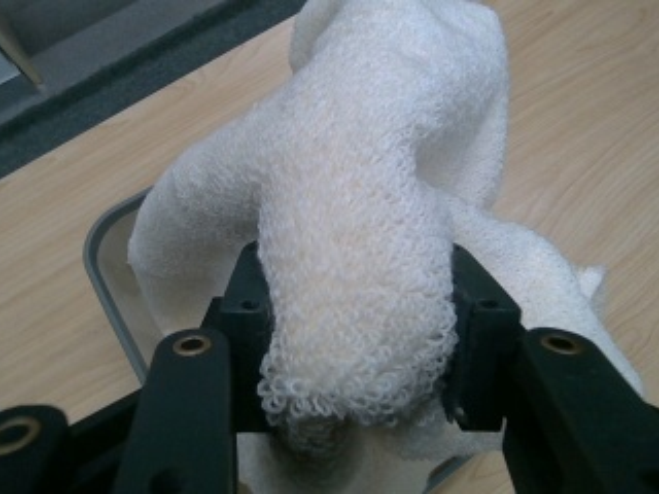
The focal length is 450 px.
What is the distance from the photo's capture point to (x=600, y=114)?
0.438 meters

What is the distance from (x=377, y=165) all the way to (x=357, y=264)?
2.0cm

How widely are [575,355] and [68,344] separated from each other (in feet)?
1.290

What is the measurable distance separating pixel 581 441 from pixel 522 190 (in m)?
0.389

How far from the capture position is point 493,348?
76 millimetres

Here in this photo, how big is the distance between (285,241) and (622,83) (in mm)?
498

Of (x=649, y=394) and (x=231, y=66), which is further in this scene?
(x=231, y=66)

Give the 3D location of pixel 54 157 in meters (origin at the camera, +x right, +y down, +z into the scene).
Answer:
(-0.283, -0.092, 0.440)

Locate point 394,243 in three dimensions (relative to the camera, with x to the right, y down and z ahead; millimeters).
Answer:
(12, -1, 81)

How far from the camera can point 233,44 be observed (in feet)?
4.347

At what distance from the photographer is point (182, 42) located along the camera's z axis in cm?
133.1

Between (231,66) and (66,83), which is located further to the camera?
(66,83)

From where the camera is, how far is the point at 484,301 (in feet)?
0.258

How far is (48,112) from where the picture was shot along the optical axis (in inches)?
48.42

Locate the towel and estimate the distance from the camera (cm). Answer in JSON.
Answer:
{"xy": [363, 227], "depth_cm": 8.2}

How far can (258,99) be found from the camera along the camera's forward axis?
18.18 inches

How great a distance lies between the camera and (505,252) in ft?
0.367

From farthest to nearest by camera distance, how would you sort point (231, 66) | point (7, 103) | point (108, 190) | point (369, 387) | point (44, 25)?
point (44, 25) → point (7, 103) → point (231, 66) → point (108, 190) → point (369, 387)
